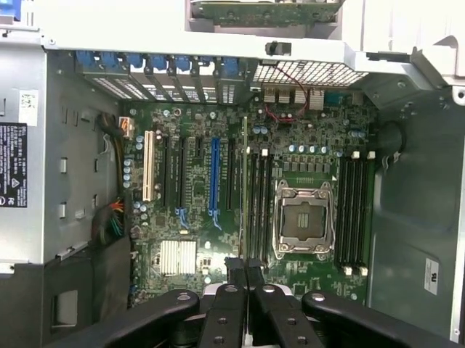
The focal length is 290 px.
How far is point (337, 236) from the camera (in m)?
0.370
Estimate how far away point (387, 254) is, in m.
0.339
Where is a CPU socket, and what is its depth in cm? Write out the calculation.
Pixel: (304, 214)
Opposite edges: (303, 188), (303, 252)
Apparent size = 252 - 188 = 64 px
True size: about 8.2 cm
Distance = focal length * true size / apparent size = 290 * 8.2 / 64 = 37.2 cm
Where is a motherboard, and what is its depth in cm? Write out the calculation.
Pixel: (256, 179)
Opposite edges: (130, 199), (371, 196)
Apparent size = sqrt((371 - 130)^2 + (199 - 196)^2) = 241 px
True size: about 31.1 cm
Distance = focal length * true size / apparent size = 290 * 31.1 / 241 = 37.4 cm
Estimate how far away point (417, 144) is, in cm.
29.3
